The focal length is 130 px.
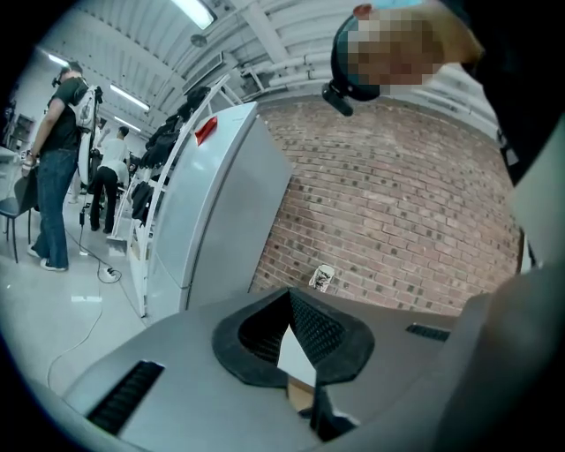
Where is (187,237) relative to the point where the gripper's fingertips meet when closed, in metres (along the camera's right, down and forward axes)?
(-0.378, -0.004, 0.328)

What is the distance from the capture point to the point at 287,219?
3.132 feet

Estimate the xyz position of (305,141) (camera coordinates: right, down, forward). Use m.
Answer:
(0.165, -0.694, 1.014)

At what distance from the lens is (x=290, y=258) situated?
893 mm

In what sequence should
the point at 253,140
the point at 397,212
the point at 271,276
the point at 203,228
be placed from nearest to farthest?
the point at 203,228 < the point at 253,140 < the point at 397,212 < the point at 271,276

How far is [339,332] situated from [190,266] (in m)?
0.566

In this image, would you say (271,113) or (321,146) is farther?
(271,113)

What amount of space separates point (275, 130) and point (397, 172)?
1.143 m

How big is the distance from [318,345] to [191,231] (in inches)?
20.54

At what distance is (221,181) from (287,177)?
1.668ft

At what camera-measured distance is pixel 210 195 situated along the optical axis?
17.45 inches

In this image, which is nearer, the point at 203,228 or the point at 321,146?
the point at 203,228

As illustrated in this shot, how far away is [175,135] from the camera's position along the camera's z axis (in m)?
0.606

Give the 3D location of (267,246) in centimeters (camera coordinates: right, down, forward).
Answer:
(-13.0, 17.0, 98.0)

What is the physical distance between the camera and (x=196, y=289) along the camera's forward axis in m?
0.500

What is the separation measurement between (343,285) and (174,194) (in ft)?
3.516

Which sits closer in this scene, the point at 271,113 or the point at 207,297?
the point at 207,297

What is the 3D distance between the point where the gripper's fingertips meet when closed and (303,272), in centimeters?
78.5

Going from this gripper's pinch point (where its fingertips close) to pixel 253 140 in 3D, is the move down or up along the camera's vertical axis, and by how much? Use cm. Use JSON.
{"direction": "up", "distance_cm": 42.8}

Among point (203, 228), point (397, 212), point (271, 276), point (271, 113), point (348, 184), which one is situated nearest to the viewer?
point (203, 228)

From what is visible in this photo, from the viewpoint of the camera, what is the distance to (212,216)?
1.605ft

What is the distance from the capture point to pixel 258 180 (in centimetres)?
65.2

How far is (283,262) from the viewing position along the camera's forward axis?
90.6cm

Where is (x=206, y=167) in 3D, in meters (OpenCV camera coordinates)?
(-0.319, -0.229, 0.468)

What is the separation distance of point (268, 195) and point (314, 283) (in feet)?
1.875

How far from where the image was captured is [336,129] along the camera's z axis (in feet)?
3.008

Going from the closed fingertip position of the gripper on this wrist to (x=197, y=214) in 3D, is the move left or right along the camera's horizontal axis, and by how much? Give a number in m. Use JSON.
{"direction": "left", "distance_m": 0.328}
